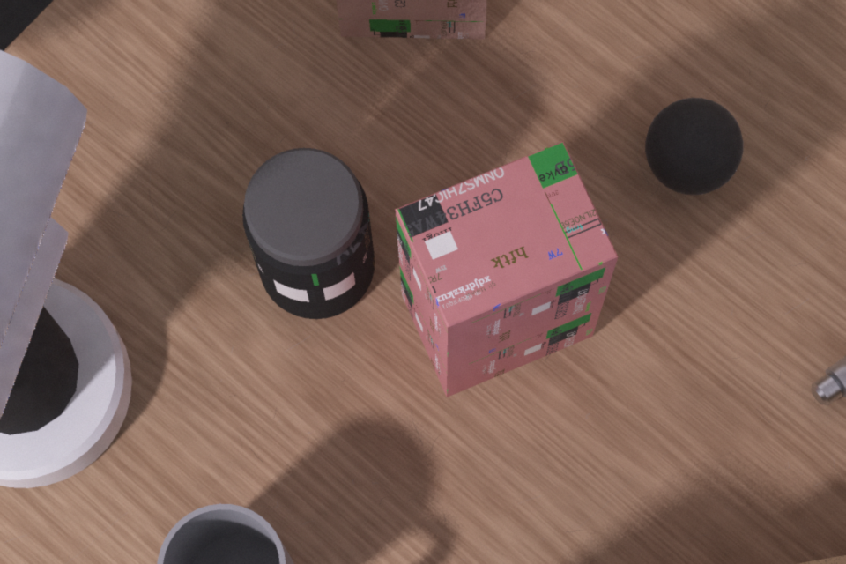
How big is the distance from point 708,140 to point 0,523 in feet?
1.50

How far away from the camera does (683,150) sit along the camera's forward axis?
1061 mm

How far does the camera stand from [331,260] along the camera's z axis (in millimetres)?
992

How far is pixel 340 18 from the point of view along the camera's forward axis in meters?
1.11

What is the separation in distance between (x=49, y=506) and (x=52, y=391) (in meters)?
0.09

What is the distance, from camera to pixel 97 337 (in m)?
1.05

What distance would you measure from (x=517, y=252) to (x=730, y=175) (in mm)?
203

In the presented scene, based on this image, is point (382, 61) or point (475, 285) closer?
point (475, 285)

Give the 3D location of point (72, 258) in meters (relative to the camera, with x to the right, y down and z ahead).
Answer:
(-0.207, -0.014, 1.102)

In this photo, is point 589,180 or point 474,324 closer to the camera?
point 474,324

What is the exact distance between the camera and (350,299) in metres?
1.07

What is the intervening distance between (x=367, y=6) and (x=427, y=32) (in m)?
0.05

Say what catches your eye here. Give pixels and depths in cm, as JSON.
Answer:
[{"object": "box", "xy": [504, 267], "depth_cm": 92.6}, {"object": "ball", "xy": [693, 146], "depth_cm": 105.9}]

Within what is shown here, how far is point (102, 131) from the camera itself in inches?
44.23

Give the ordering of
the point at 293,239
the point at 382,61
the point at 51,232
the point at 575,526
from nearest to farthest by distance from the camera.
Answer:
the point at 51,232 → the point at 293,239 → the point at 575,526 → the point at 382,61

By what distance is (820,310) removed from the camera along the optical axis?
42.88 inches

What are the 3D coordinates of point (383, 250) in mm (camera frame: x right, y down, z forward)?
(-23, -18, 1102)

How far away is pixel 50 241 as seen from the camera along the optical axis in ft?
2.91
